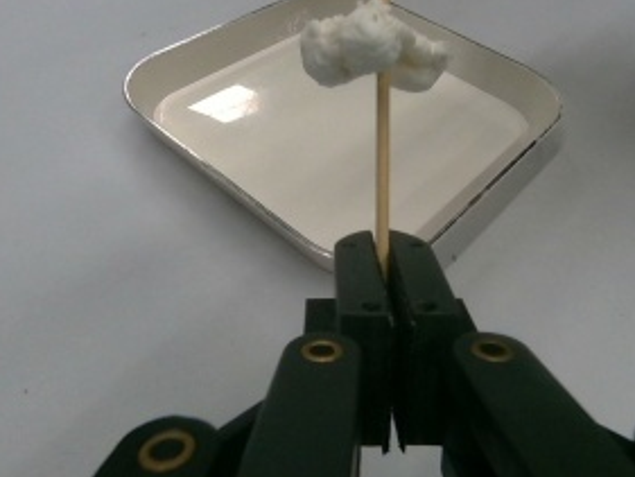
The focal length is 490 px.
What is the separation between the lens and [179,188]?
194 millimetres

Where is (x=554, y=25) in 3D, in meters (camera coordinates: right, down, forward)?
(0.146, -0.131, 0.298)

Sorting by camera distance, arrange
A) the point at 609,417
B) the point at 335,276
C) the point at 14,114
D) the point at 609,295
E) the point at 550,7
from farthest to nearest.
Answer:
1. the point at 550,7
2. the point at 14,114
3. the point at 609,295
4. the point at 609,417
5. the point at 335,276

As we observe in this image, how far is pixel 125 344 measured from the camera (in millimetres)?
151

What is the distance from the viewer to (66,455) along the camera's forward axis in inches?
5.13

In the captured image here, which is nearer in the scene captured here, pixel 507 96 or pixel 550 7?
pixel 507 96

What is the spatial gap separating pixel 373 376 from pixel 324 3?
0.24 m

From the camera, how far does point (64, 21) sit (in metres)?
0.27

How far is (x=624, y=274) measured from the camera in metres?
0.18

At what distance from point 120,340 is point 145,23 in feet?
0.64

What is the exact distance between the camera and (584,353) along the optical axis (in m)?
0.16

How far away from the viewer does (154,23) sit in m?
0.27

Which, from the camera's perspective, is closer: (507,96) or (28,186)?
(28,186)

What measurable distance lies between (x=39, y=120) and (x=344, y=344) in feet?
0.66

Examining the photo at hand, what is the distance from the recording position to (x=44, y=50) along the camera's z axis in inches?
9.83

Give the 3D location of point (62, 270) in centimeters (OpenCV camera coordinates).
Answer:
(-8.7, 1.1, 16.8)

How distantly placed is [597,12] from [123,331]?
0.34 meters

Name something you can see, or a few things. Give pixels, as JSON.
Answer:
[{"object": "thin wooden skewer", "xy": [383, 143]}]
